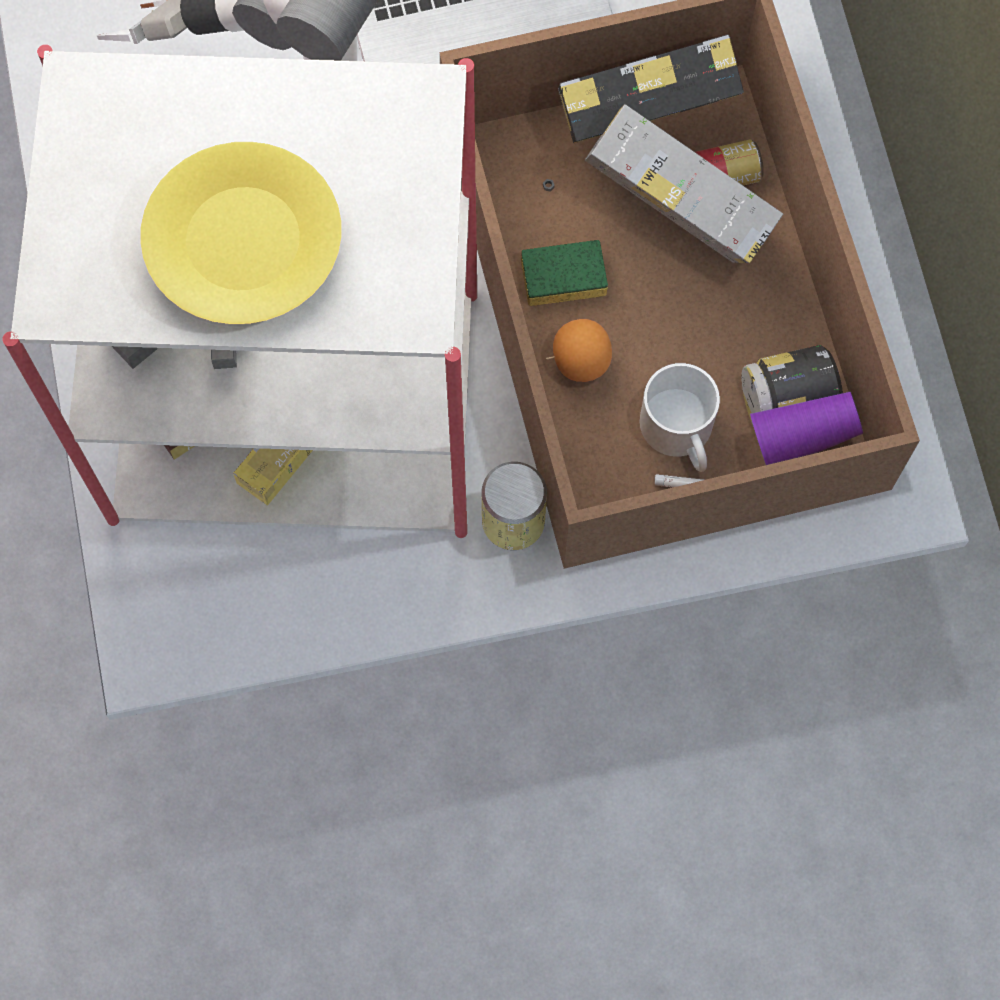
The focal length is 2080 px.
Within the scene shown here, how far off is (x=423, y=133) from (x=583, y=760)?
1252mm

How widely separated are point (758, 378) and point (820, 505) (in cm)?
17.0

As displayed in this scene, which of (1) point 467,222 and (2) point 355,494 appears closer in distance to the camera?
(1) point 467,222

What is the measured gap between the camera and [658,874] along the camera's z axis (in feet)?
9.627

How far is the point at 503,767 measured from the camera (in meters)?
2.982

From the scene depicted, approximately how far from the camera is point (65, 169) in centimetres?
196.9

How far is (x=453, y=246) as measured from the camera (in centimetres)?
194.5

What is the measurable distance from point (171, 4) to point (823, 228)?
802 mm

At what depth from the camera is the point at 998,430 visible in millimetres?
3008

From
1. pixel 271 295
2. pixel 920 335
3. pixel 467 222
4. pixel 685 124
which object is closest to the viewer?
pixel 271 295

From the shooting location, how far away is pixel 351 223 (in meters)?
1.952

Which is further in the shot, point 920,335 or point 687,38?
point 920,335

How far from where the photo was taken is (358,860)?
2.939 metres

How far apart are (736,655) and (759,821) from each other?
24.4 cm

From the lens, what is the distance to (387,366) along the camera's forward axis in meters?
2.196

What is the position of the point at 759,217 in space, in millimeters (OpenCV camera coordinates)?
(294, -321, 2355)

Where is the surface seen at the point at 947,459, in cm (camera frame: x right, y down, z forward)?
(67.5, -6.1, 313.2)
